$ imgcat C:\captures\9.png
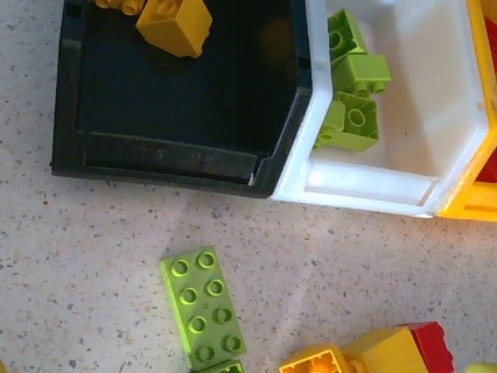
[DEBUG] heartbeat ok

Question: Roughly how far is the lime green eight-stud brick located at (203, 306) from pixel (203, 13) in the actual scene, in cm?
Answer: My estimate is 18.0 cm.

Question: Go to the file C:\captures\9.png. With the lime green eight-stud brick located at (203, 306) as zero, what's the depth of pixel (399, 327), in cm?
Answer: About 4.0 cm further away.

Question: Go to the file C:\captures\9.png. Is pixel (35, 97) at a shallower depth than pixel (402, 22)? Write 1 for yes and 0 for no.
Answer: 1

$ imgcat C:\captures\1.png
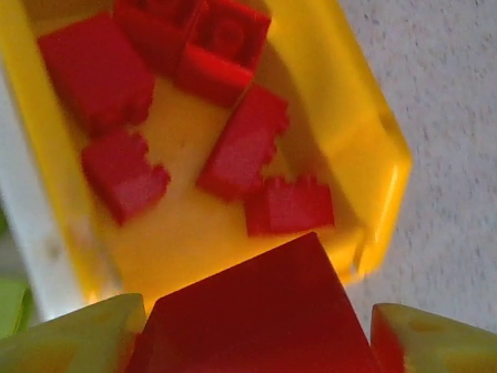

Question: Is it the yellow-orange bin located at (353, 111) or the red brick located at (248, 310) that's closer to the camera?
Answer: It's the red brick.

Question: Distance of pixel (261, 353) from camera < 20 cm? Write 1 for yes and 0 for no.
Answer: 1

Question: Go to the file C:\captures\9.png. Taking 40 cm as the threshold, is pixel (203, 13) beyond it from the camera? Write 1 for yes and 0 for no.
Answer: 0

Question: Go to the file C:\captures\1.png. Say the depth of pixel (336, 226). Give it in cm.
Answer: Approximately 19.3 cm.

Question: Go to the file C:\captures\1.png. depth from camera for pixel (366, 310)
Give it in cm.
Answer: I'd say 22.7 cm.

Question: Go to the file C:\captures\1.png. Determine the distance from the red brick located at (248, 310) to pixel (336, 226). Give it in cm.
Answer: Looks like 11.7 cm.

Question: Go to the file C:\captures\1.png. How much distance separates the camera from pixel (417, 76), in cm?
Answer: Estimated at 27.1 cm.

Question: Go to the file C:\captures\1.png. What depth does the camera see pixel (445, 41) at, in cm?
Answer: Roughly 28.5 cm from the viewpoint.

